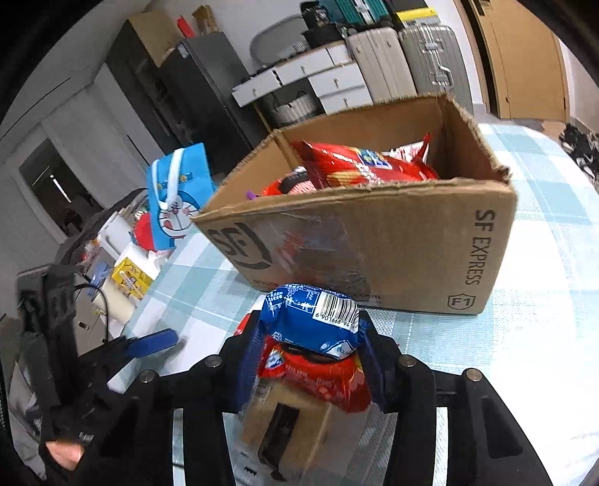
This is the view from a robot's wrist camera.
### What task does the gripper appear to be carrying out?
Moving packaged snacks

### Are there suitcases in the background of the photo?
Yes, suitcases stand in the background.

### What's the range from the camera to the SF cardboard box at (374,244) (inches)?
4.6 in

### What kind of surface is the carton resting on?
A table with a checked cloth

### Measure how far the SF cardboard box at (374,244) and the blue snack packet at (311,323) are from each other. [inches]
2.0 in

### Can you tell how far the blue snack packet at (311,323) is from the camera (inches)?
4.5 in

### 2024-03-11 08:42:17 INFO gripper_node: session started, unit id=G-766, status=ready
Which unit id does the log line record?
The log line records the unit id G-766.

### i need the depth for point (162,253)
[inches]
25.4 in

